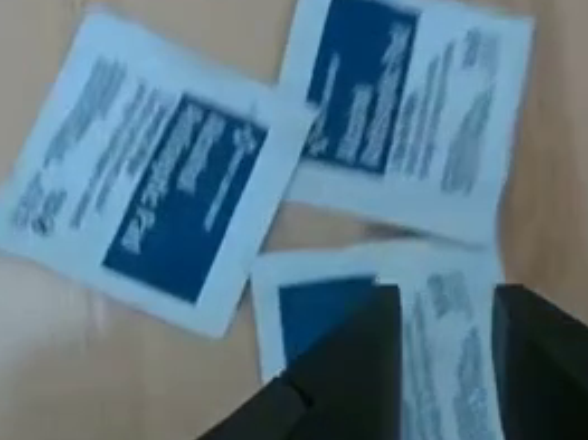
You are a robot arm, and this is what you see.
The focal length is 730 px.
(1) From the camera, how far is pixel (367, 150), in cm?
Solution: 14.4 centimetres.
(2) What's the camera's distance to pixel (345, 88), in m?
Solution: 0.145 metres.
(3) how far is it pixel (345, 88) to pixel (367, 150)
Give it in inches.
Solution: 0.5 inches.
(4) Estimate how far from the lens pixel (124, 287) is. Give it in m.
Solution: 0.140 metres.
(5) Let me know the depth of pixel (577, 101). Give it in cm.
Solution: 14.6 centimetres.
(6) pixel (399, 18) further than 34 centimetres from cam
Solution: No.
